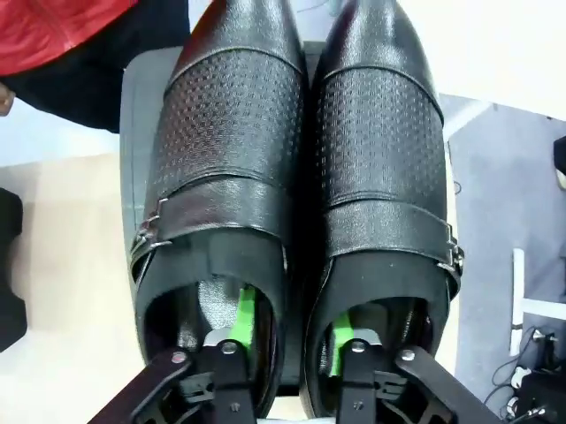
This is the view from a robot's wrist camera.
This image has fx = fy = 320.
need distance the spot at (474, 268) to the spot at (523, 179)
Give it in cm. ~49.0 cm
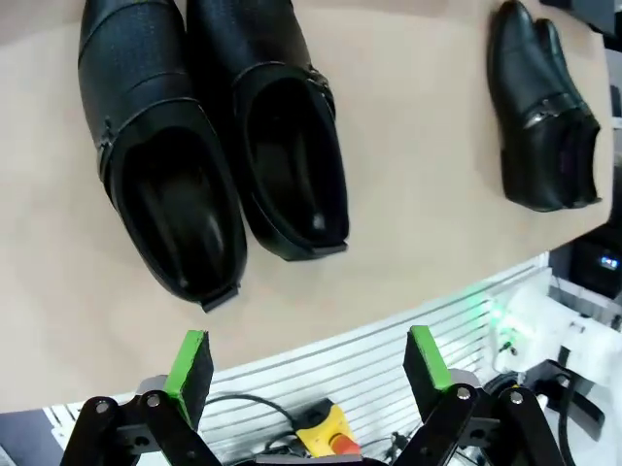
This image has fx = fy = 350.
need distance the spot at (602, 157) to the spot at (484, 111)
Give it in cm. ~40.3 cm
